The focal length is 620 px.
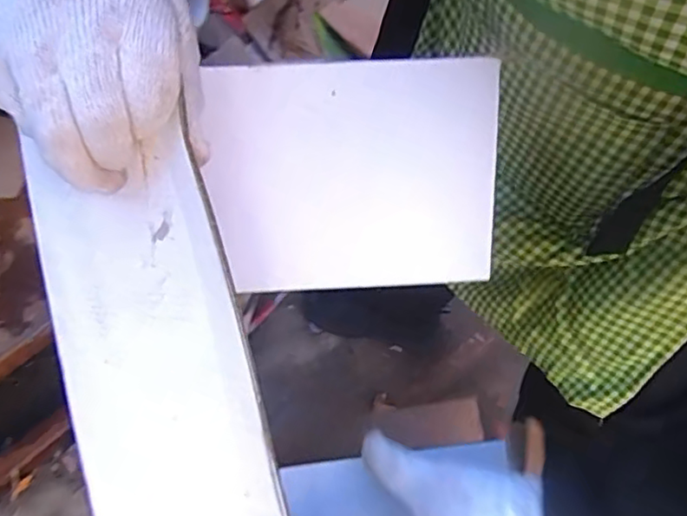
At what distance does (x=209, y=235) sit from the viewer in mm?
278

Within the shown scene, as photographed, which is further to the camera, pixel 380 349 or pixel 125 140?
pixel 380 349

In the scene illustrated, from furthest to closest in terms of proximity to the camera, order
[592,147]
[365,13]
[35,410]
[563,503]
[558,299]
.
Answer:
[365,13]
[35,410]
[558,299]
[592,147]
[563,503]

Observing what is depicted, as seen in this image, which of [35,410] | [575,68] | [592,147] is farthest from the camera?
[35,410]

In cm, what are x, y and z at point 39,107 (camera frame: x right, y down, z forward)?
(-11.9, -5.9, 24.3)

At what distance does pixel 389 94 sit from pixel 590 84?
0.487 feet

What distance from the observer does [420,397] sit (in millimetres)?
1126

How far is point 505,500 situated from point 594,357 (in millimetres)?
287

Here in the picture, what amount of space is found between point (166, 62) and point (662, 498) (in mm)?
288

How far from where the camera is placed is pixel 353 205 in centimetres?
37.1

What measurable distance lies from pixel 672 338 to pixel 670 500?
0.893ft

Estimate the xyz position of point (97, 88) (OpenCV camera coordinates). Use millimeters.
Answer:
(-94, -65, 237)

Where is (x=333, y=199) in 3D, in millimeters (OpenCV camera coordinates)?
(-6, -35, 368)

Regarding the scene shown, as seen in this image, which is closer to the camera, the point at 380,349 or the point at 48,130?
the point at 48,130

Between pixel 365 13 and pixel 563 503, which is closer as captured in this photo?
pixel 563 503

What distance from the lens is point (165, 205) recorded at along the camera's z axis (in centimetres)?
28.8

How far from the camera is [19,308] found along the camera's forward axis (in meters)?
0.82

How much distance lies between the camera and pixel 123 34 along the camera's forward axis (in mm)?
237

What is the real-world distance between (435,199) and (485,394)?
846mm

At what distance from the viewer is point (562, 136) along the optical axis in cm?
45.9

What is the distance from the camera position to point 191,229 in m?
0.29

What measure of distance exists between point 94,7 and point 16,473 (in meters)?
0.96

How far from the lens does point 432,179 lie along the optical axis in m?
0.37
